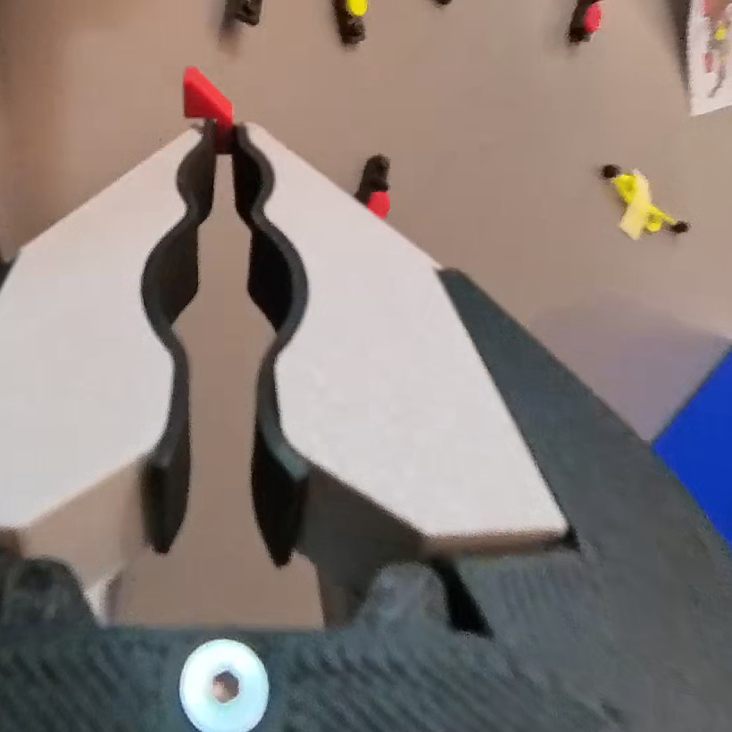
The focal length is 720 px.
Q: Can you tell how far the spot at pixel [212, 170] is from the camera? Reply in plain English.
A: Along the camera's viewing axis, the spot at pixel [212, 170] is 0.12 m out.
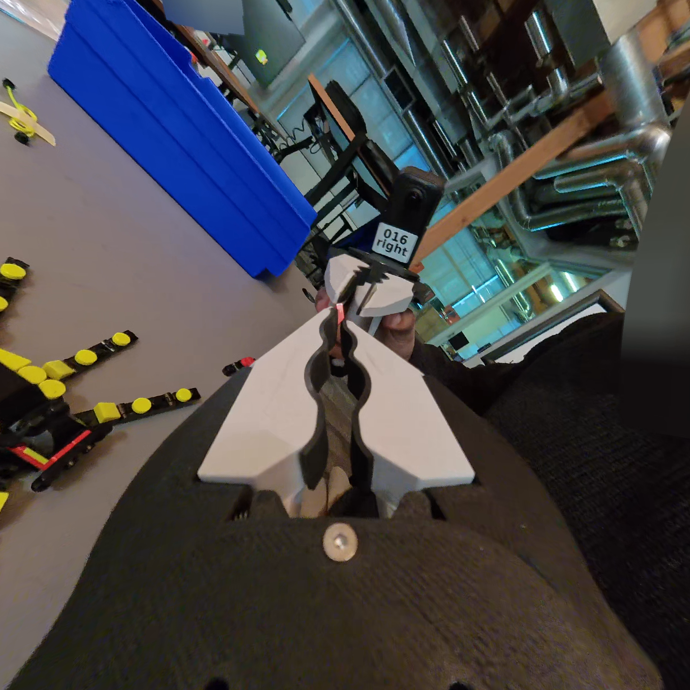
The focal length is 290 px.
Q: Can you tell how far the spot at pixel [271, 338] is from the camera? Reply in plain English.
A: Along the camera's viewing axis, the spot at pixel [271, 338] is 0.33 m out.
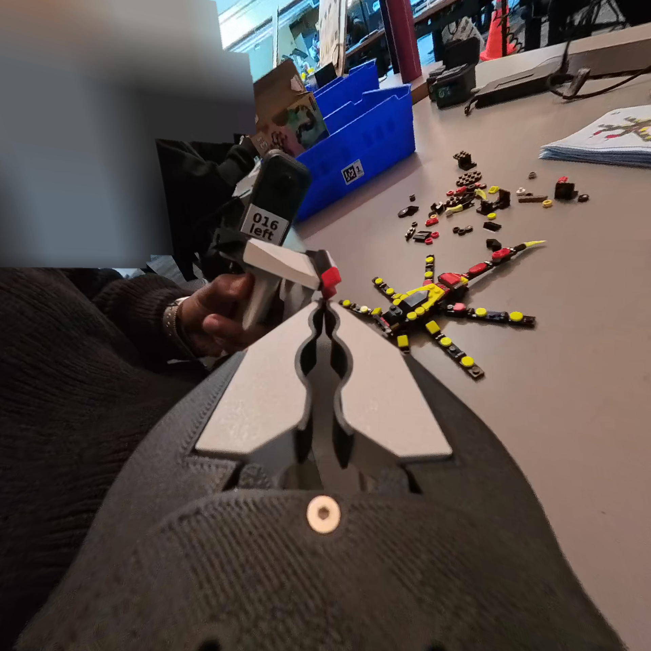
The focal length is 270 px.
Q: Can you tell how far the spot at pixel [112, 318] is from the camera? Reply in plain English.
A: Along the camera's viewing axis, the spot at pixel [112, 318] is 0.29 m out.
